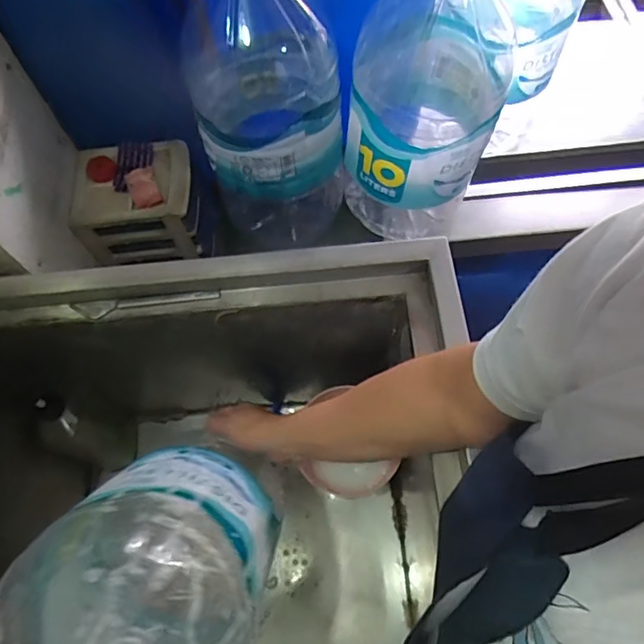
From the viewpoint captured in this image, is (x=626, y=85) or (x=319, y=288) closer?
(x=319, y=288)

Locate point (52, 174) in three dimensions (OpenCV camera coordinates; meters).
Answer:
(-0.352, -0.193, 0.667)

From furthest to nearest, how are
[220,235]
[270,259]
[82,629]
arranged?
[220,235]
[270,259]
[82,629]

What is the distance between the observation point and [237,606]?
0.379 meters

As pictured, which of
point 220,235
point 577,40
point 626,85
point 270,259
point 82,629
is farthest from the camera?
point 626,85

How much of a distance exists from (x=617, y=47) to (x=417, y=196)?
749 millimetres

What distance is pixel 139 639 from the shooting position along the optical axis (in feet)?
1.034

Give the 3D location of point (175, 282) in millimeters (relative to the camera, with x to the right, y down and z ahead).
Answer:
(-161, -43, 560)

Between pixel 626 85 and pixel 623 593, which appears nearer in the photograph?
pixel 623 593

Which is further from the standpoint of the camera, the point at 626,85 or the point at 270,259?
the point at 626,85

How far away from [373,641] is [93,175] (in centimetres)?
78.9

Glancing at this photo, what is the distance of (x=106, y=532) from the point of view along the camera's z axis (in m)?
0.362

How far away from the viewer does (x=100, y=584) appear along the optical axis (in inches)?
12.92

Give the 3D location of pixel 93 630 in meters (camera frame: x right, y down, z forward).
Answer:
(-0.139, 0.188, 0.311)

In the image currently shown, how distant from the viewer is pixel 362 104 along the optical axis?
0.614 meters

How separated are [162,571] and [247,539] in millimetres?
103

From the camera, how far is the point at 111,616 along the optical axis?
318 mm

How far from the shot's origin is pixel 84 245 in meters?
0.731

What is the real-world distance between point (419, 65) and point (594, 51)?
62.9 centimetres

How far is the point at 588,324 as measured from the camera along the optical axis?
0.789 feet

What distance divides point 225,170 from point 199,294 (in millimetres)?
204

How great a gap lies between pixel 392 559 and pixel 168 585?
534 mm

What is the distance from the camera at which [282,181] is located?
0.676 meters
